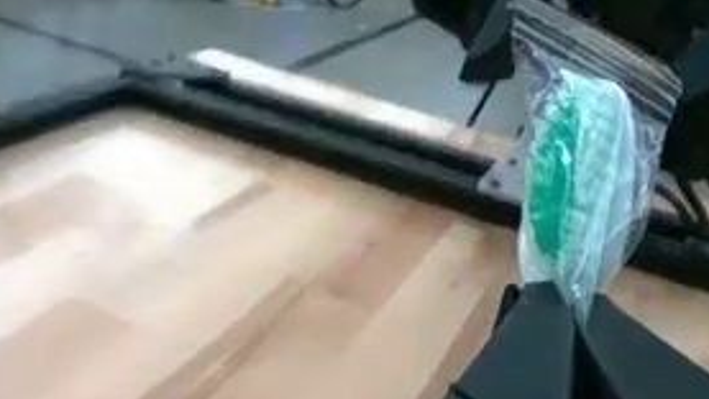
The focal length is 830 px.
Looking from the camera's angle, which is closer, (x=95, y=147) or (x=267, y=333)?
(x=267, y=333)

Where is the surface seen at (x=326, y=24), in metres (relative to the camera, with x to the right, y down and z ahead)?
(-0.120, -0.836, 4.002)

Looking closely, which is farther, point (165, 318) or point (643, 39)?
point (165, 318)

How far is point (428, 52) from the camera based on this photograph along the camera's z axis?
12.717 ft

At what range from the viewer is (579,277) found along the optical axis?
0.103 m

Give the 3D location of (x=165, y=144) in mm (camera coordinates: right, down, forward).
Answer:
(-128, -39, 603)

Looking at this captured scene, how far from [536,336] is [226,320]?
1.148 ft

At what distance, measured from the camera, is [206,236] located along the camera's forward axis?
19.57 inches

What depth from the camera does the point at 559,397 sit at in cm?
7.3

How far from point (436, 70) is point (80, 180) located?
10.470 ft

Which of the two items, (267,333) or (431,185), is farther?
(431,185)

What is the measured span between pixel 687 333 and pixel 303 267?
0.230 metres

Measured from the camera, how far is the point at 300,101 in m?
0.686

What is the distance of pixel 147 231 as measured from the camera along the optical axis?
493 mm

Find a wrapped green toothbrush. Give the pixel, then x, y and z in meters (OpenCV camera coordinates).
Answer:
[582, 182], at (0.031, -0.002, 0.110)

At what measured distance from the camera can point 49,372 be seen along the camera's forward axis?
1.227 ft

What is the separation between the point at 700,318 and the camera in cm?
49.6

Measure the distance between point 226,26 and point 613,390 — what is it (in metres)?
3.795
